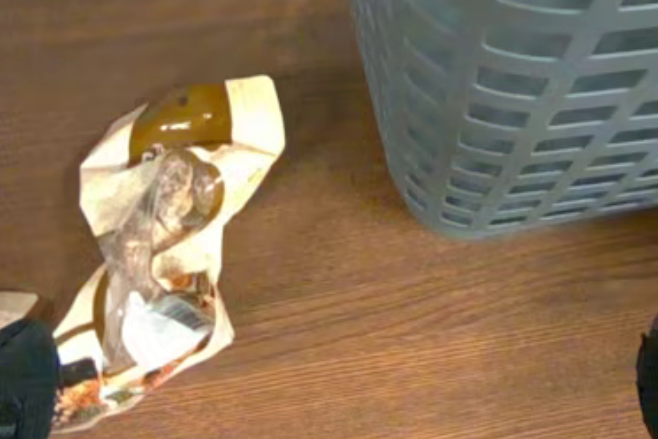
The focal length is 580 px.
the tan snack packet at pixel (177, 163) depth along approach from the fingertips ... 22.3 centimetres
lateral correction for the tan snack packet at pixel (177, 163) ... Left
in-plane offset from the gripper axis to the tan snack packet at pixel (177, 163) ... 10.6 centimetres to the left, then 8.2 centimetres down
